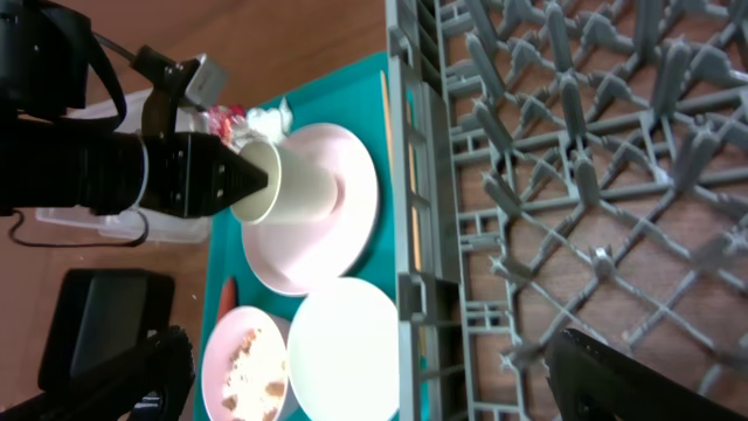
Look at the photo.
Gripper-frame vertical error to the teal tray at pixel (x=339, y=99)?
Up: 0.3 centimetres.
depth from camera for the teal tray
Around 44.2 centimetres.
how far is the bowl at pixel (x=242, y=319) in front of gripper along the direction its pointing
Around 23.9 centimetres.
Q: lateral offset of the bowl at pixel (x=242, y=319) from the end effector's fingertips.
Left: 13.5 centimetres.
gripper to the teal tray: go left or go right?
Left.
